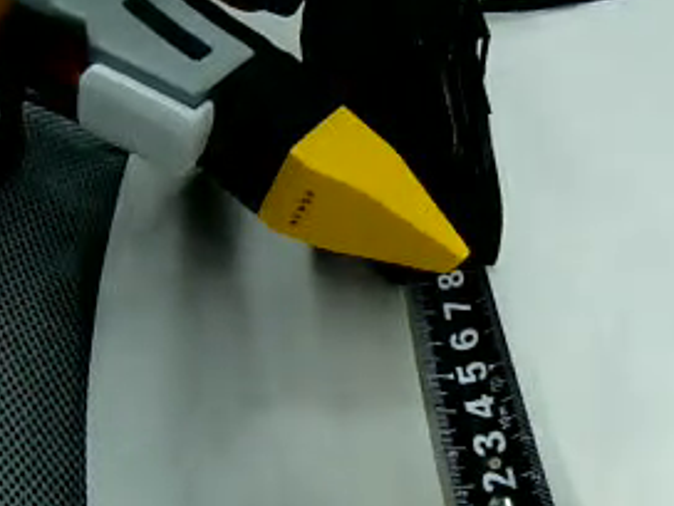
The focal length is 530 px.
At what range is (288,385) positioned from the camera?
0.169 m

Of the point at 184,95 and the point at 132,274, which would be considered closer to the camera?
the point at 184,95

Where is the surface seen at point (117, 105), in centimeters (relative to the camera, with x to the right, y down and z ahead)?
(-5.5, -3.4, 11.5)

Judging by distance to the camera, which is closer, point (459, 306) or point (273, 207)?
point (273, 207)

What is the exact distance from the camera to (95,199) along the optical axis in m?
0.276

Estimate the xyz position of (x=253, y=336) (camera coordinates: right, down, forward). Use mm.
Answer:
(-30, 28, 184)

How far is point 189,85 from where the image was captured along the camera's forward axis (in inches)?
4.54

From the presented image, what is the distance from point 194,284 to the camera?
0.209 meters

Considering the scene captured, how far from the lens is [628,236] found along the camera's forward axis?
0.148m

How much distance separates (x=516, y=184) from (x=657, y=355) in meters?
0.077

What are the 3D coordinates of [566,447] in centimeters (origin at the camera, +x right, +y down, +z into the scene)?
(5.9, 5.4, 12.5)

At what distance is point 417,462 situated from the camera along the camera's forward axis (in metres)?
0.140

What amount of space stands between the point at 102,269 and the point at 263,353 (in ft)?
0.413

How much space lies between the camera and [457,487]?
0.109 metres

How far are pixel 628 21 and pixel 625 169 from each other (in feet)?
0.307

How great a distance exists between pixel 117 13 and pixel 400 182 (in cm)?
8.6

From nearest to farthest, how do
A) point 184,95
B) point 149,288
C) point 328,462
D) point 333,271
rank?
point 184,95, point 328,462, point 333,271, point 149,288

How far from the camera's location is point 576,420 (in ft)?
0.418

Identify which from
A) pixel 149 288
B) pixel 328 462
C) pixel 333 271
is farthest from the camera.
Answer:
pixel 149 288

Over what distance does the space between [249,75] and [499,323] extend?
0.317ft

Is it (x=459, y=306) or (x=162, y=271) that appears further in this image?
(x=162, y=271)

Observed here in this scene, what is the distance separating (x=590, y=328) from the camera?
0.455ft

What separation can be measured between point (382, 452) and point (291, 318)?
0.189 ft
